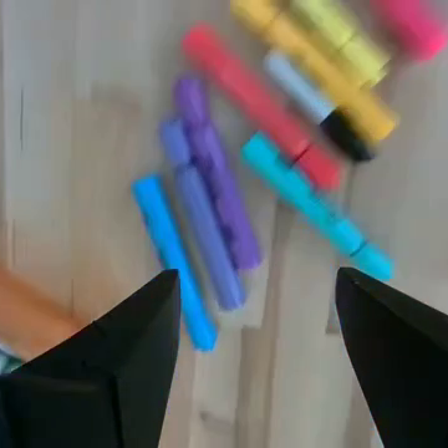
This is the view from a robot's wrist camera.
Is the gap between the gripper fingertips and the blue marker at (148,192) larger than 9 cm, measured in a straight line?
yes

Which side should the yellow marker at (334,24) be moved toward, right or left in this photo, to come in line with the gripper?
left

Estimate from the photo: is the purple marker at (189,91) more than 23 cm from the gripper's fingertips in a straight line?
no

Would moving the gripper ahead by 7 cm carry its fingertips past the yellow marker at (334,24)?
no

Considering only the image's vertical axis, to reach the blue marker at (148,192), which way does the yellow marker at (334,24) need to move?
down

